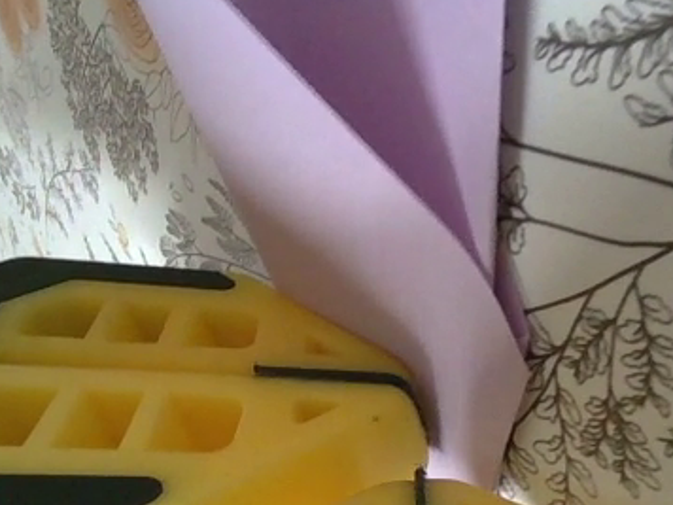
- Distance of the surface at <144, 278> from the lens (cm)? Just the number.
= 12.4
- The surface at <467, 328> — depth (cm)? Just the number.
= 8.9
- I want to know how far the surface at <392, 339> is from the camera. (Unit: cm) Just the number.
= 10.3
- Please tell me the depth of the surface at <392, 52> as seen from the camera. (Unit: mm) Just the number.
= 82
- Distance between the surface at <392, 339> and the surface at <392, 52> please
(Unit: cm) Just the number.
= 4.0
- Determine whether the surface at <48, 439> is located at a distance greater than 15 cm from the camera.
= No.
